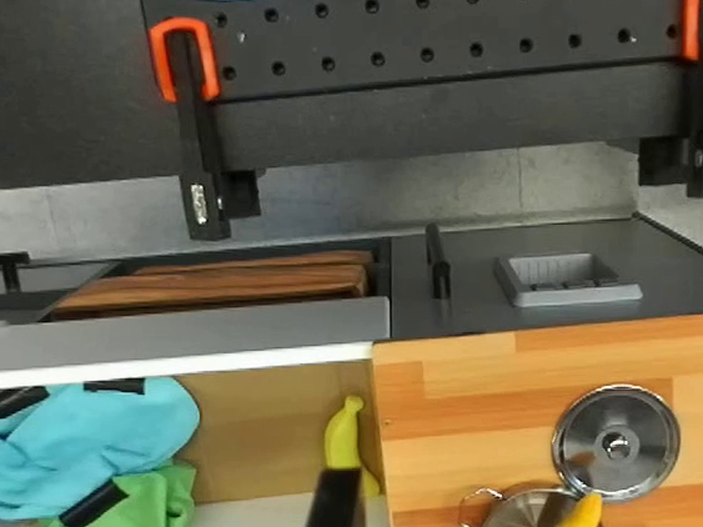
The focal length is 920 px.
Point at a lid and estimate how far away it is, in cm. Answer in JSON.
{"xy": [614, 441], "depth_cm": 68.6}
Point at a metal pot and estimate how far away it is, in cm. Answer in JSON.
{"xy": [531, 510], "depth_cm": 69.4}
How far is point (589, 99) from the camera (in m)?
0.511
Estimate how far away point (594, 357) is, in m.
0.668
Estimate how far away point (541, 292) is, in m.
0.738
